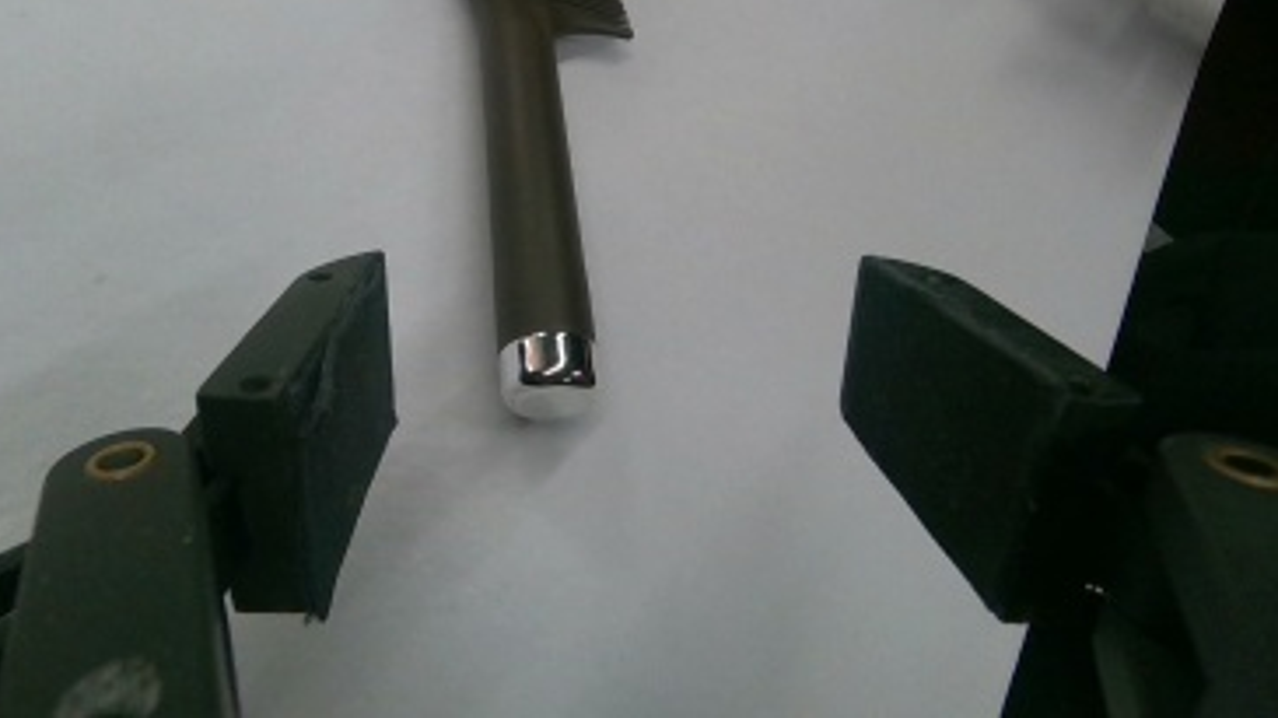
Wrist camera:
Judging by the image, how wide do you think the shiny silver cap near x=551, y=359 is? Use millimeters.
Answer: About 17 mm.
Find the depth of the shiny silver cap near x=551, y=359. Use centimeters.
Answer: About 14.0 cm.
